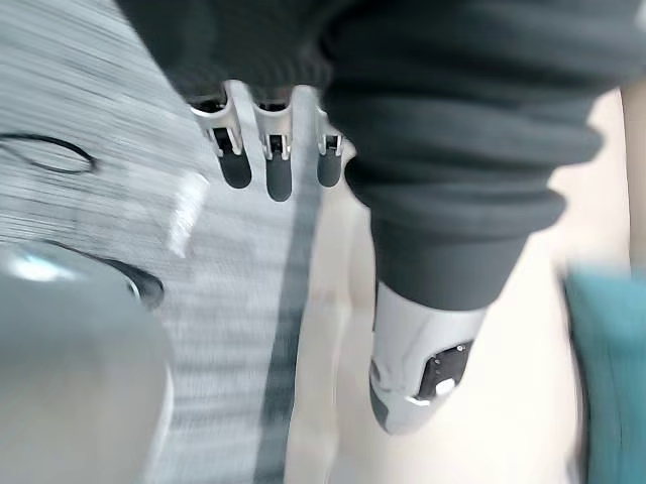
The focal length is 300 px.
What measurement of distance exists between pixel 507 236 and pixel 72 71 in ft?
2.311

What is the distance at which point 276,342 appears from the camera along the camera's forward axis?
62.2 centimetres

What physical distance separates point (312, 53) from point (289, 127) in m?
0.088

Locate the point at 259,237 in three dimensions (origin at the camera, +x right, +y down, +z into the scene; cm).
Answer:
(-14.6, -2.5, 63.1)

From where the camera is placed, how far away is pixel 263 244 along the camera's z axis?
63.4 centimetres

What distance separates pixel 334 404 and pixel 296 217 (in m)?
0.389

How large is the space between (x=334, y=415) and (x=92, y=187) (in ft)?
1.717

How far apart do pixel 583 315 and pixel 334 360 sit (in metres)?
0.347

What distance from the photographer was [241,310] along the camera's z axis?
598mm

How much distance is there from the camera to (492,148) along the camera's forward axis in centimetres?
5.2

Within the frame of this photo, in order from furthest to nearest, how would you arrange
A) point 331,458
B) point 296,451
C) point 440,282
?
point 296,451
point 331,458
point 440,282

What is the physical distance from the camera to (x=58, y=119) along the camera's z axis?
486 mm

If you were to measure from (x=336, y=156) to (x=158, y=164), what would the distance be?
1.665ft

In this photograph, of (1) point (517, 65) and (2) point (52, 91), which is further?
(2) point (52, 91)

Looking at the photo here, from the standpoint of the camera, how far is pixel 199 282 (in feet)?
1.859

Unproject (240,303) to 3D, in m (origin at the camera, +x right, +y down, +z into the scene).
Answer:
(-0.176, 0.105, 0.598)

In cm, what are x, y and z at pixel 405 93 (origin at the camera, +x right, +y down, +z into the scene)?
(1.3, -2.8, 5.4)

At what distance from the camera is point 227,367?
1.876 feet

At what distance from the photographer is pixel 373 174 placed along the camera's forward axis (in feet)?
0.213

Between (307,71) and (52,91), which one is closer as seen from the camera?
(307,71)

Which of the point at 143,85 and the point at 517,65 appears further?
the point at 143,85

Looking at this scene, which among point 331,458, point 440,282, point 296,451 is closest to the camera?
point 440,282

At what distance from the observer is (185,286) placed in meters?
0.554
